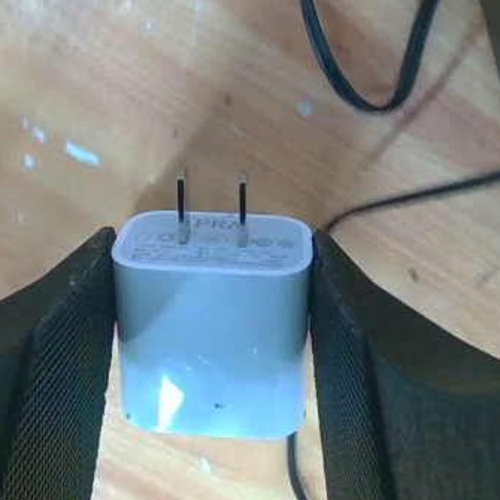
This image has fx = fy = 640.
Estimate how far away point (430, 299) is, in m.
0.166
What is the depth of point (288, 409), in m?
0.132
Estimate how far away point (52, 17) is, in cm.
14.4
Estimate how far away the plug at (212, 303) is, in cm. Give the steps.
Physical size ~ 4.6 cm
Opposite edges: (212, 212), (212, 435)
Apparent size = 435 - 212 = 223 px
Depth = focal length * physical size / apparent size = 640 * 4.6 / 223 = 13.2 cm
